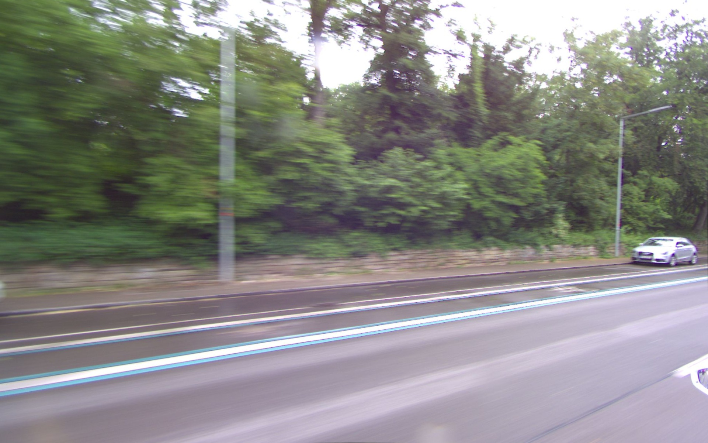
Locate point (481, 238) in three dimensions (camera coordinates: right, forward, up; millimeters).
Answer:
(5822, 16995, -656)

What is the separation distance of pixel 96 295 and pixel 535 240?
18491 mm

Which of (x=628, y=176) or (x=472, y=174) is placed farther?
(x=628, y=176)

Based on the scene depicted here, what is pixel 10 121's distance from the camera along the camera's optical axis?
8.86 metres

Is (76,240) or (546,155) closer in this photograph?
(76,240)

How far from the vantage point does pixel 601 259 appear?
61.0ft

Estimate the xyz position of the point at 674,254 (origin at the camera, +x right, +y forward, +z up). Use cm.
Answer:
(1608, 1835, -148)

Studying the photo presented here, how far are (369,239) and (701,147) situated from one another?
2972cm

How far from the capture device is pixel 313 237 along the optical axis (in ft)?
45.0

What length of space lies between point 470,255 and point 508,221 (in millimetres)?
5214

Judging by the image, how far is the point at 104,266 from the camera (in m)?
9.36

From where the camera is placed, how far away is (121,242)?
938 cm

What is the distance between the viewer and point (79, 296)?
8.07 m

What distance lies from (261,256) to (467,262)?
9.19 meters

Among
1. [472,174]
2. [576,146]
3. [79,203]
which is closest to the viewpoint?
[79,203]

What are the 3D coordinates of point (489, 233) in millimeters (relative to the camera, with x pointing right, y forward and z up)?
(6519, 17813, -427)

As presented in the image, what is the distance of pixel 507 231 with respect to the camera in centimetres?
1834

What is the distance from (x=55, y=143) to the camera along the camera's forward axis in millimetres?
9492

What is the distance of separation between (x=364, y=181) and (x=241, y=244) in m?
4.98

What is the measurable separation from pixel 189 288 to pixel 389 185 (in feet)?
23.9

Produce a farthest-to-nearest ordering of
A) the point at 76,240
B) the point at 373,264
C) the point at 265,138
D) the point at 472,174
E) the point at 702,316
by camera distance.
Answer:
the point at 472,174 → the point at 373,264 → the point at 265,138 → the point at 76,240 → the point at 702,316

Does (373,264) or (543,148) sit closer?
(373,264)

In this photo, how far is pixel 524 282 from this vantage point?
35.9 feet
